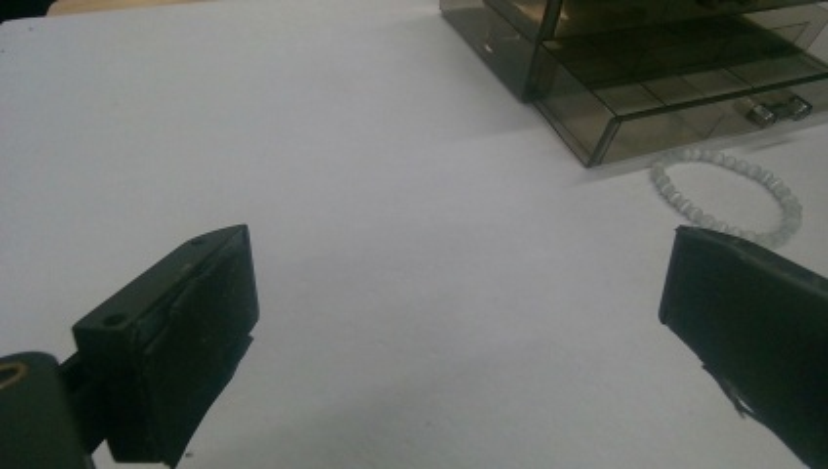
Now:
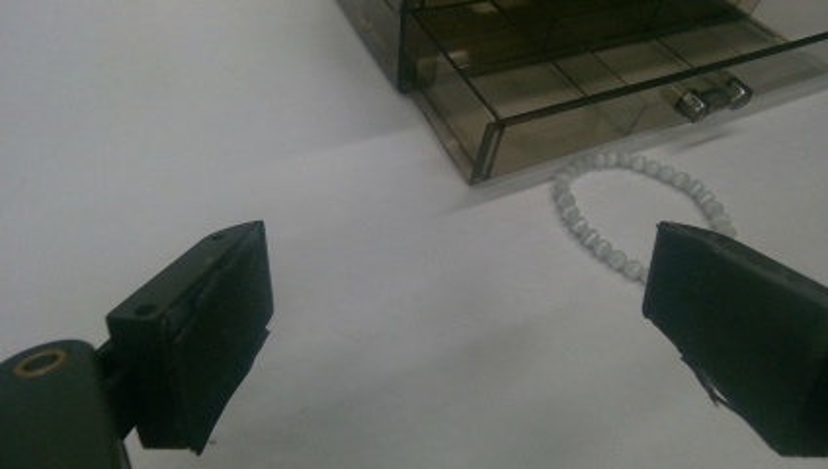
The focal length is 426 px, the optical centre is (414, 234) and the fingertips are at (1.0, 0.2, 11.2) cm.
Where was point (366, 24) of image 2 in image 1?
[490, 51]
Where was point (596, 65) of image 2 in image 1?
[678, 84]
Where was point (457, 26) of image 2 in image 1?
[569, 53]
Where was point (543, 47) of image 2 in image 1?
[632, 72]
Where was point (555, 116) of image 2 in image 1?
[654, 117]
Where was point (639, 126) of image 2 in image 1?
[716, 132]
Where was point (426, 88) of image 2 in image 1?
[544, 99]
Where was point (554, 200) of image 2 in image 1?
[653, 181]
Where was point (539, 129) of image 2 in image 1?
[638, 130]
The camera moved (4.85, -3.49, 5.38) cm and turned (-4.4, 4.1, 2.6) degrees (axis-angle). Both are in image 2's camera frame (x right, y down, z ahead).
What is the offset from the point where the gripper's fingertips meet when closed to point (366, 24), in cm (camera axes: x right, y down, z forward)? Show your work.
Match in image 1: (490, 51)
Lens distortion: small
Without the rotation = (490, 51) rotated by (4.4, -4.1, -2.6) degrees = (452, 10)
Disparity in x = 452 - 366 = 86 px
Pixels from centre = 452 - 414 = 38 px
Depth = (focal length × move right - pixels from centre × move ahead) / disparity = (426 × 4.85 - 38 × 5.38) / 86 = (2066.1 - 204.44) / 86 = 1861.66 / 86 = 21.6 cm
Right of the camera = (x - centre x) × depth / focal length = (366 - 414) × 21.6 / 426 = -2.4 cm
Down from the camera = (y - centre y) × depth / focal length = (24 - 234) × 21.6 / 426 = -10.6 cm
From the fingertips = (right, down, depth) - fingertips = (-2.4, -10.6, 21.6) - (1.0, 0.2, 11.2) = (-3.4, -10.8, 10.4) cm
Between the fingers? no
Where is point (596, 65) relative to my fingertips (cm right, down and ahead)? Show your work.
Match in image 1: (678, 84)
Lens distortion: small
Without the rotation = (678, 84) rotated by (4.4, -4.1, -2.6) degrees = (637, 42)
Disparity in x = 637 - 596 = 41 px
Pixels from centre = 637 - 414 = 223 px
Depth = (focal length × move right - pixels from centre × move ahead) / disparity = (426 × 4.85 - 223 × 5.38) / 41 = (2066.1 - 1199.74) / 41 = 866.36 / 41 = 21.1 cm
Right of the camera ≈ 9.2 cm
Down from the camera ≈ -8.5 cm
From the fingertips = (right, down, depth) - fingertips = (9.2, -8.5, 21.1) - (1.0, 0.2, 11.2) = (8.2, -8.7, 9.9) cm
Between the fingers? no
